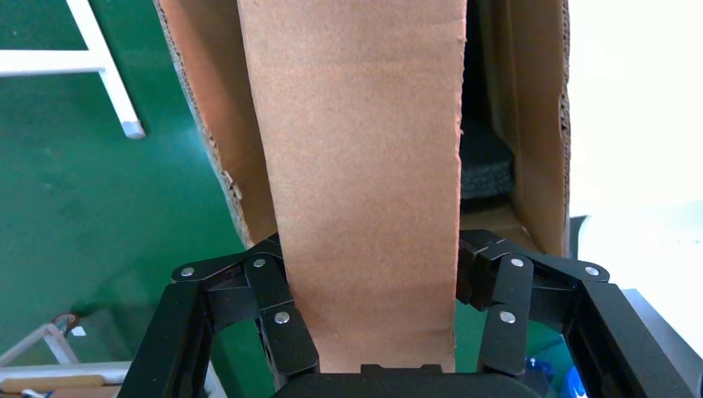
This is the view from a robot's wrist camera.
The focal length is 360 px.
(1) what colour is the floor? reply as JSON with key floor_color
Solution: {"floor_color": "green"}
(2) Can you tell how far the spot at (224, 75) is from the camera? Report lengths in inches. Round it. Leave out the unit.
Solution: 13
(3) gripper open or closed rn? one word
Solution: open
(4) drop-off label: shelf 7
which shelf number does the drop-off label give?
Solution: shelf 7
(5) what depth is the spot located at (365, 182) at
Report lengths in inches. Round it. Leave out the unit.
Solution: 4
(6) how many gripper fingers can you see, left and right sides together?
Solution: two fingers
